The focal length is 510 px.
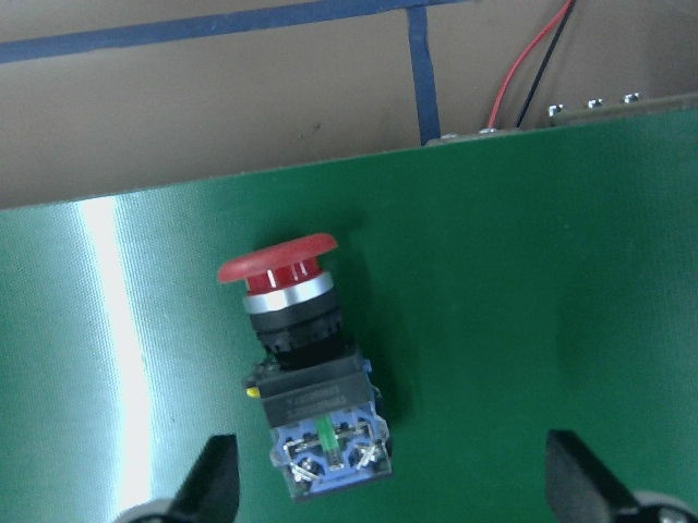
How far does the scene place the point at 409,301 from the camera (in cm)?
18.4

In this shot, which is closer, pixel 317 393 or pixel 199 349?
pixel 317 393

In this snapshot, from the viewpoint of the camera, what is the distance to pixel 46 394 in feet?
0.61

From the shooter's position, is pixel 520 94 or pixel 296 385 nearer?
pixel 296 385

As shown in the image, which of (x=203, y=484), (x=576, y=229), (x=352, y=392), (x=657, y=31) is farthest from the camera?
(x=657, y=31)

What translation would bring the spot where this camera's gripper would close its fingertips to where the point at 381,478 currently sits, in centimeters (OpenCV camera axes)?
(-0.2, 1.5, 1.0)

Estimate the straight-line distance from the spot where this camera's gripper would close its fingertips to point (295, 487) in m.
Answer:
0.04

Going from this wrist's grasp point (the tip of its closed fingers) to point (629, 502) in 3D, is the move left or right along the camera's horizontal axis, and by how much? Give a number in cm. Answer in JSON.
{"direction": "right", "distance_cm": 4.9}

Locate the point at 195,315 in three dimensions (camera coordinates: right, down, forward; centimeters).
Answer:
(-5.7, 2.0, 18.5)

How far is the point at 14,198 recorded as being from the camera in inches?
10.04

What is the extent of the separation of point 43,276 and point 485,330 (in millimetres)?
163

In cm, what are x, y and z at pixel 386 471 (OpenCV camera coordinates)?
(1.2, 7.0, 17.0)

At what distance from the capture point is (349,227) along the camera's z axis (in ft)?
0.60

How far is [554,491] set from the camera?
0.14 meters

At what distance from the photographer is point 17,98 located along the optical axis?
254mm

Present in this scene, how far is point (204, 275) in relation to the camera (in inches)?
7.27

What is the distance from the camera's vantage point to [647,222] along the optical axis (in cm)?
18.2

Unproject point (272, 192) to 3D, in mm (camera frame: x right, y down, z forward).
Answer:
(-29, -25, 183)

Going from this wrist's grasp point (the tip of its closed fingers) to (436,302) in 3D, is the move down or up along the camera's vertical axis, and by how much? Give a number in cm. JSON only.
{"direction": "up", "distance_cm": 4.3}

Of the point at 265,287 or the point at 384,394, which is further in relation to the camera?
the point at 384,394

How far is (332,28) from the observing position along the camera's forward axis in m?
0.25

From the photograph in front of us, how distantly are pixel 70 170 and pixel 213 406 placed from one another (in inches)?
5.95

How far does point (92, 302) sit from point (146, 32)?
14.7cm

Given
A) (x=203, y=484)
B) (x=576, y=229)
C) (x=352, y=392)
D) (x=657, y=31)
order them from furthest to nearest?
(x=657, y=31) > (x=576, y=229) > (x=352, y=392) > (x=203, y=484)

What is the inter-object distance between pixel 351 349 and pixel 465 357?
0.150 ft

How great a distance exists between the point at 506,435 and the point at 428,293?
0.192 feet

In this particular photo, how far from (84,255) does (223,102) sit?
108mm
